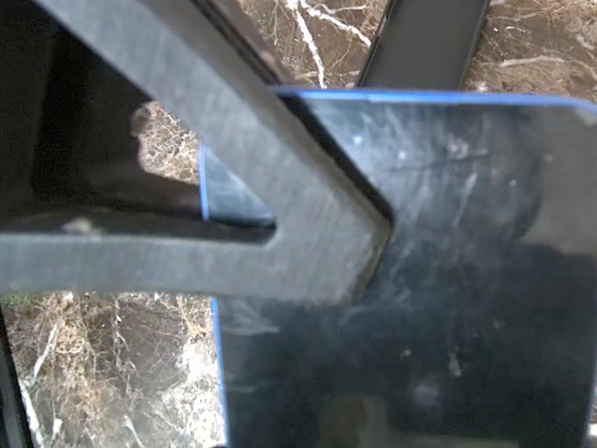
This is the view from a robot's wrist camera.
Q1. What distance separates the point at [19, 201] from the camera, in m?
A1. Looks like 0.088 m.

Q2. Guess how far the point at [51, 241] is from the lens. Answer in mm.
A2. The camera is 75 mm from the point at [51, 241].

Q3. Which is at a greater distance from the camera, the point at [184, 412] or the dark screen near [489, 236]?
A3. I think the point at [184, 412].

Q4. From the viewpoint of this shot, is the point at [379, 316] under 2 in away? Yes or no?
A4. No

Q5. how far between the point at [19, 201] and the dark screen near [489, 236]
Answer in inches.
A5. Looks like 3.1 in.

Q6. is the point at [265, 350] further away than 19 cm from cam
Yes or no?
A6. No

